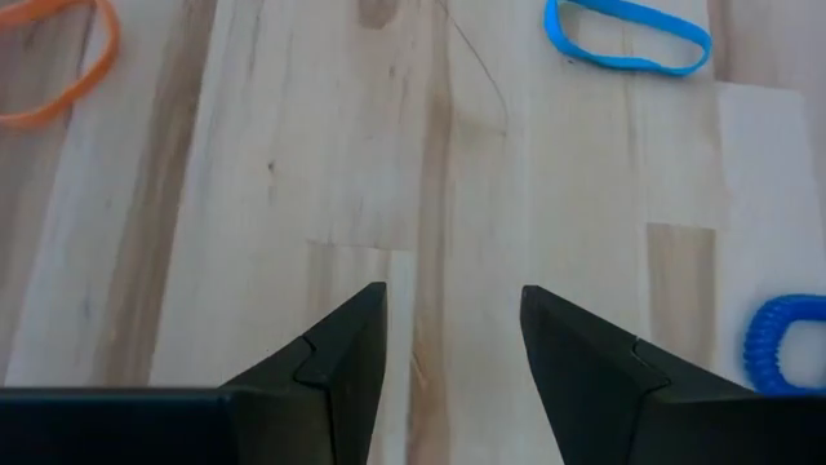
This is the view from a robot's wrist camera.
Taken left-right from the claw, the blue coil at pixel column 802, row 308 is located 0.141 m to the right.
The approach depth from the fingertips to the blue coil at pixel column 802, row 308 is about 0.047 m.
Looking through the wrist camera, the vertical separation between the gripper's forward line and the blue coil at pixel column 802, row 308 is 0.027 m down.
